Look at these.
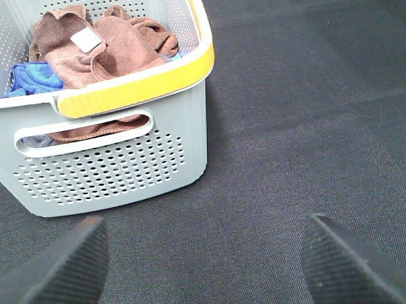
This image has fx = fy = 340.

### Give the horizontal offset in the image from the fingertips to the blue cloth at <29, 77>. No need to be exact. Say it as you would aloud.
left by twenty-three centimetres

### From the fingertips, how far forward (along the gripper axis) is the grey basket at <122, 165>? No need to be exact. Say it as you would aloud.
twenty-three centimetres

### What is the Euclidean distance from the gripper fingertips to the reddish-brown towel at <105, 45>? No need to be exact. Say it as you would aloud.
forty-three centimetres

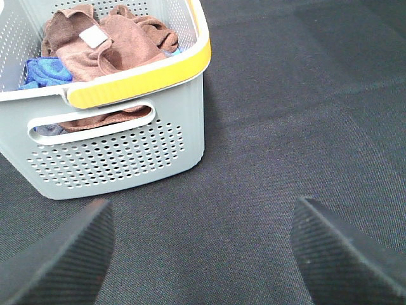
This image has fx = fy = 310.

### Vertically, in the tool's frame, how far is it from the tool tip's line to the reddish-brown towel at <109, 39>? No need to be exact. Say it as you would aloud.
up by four centimetres

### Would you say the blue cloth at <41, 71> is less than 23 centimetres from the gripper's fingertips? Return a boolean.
false

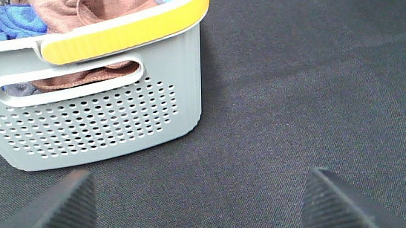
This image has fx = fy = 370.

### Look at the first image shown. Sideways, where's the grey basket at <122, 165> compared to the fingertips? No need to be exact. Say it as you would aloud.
left by eight centimetres

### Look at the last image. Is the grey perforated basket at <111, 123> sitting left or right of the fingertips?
left

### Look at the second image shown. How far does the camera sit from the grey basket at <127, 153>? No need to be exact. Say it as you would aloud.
thirty-six centimetres

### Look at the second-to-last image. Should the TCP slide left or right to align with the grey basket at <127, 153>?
left

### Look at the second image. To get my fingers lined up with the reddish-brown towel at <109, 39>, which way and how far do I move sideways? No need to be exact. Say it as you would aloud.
left by fourteen centimetres

